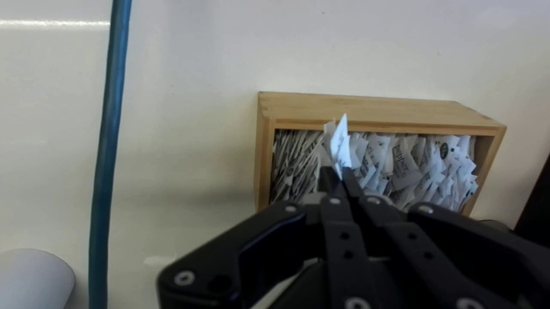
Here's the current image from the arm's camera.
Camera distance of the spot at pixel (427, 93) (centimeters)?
approx. 27.9 cm
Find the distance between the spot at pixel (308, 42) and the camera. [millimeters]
approx. 244 mm
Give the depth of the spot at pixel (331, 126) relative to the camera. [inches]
approx. 6.7 in
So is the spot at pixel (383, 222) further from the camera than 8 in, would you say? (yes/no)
no
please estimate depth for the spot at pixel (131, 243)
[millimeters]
approx. 308 mm
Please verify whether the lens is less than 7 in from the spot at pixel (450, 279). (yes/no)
yes
